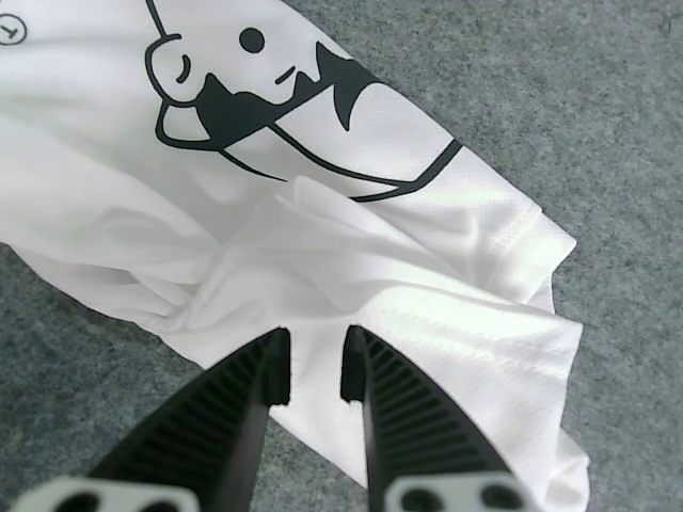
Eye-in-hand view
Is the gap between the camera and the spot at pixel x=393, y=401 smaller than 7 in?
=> Yes.
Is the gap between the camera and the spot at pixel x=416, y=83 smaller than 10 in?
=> Yes.
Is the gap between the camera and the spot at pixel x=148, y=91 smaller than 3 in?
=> No.
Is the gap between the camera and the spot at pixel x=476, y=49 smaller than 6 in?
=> No.
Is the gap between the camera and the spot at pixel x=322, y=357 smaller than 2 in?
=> No.
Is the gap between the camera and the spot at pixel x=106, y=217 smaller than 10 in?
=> Yes.
